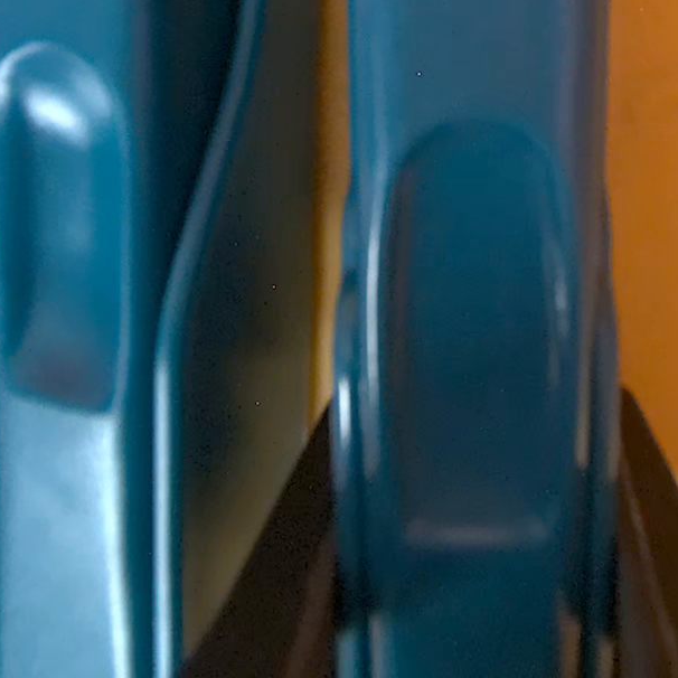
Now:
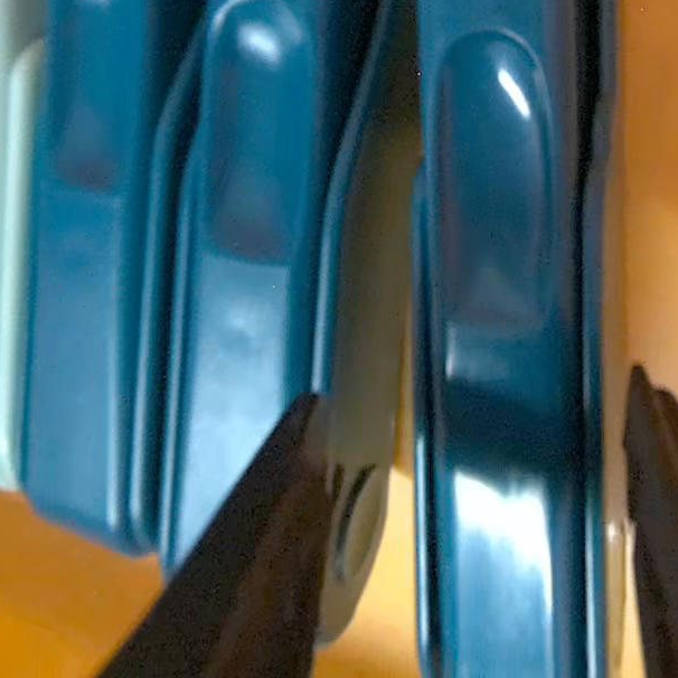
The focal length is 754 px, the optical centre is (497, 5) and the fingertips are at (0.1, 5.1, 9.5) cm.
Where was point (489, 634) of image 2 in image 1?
out of view
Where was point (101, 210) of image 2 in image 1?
out of view
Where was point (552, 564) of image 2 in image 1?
out of view
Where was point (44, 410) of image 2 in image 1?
out of view
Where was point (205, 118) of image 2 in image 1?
out of view
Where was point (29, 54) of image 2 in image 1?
out of view
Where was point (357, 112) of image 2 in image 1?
[204, 195]
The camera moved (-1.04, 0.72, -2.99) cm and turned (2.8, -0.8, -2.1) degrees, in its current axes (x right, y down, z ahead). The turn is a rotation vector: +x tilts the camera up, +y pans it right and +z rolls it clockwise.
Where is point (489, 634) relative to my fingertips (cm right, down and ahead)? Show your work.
In image 1: out of view, so can't triangulate
Depth: about 8.8 cm
Right of the camera: about -0.1 cm
Down from the camera: about 6.8 cm
From the fingertips = (right, down, depth) - fingertips = (-0.1, 6.8, 8.8) - (0.1, 5.1, 9.5) = (-0.2, 1.7, -0.7) cm
If I closed now, would that point be between the fingertips? maybe
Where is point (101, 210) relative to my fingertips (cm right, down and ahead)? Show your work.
In image 1: out of view, so can't triangulate
Depth: about 11.5 cm
Right of the camera: about -6.1 cm
Down from the camera: about 2.9 cm
From the fingertips = (right, down, depth) - fingertips = (-6.1, 2.9, 11.5) - (0.1, 5.1, 9.5) = (-6.2, -2.2, 2.0) cm
If I closed now, would that point be between the fingertips? no
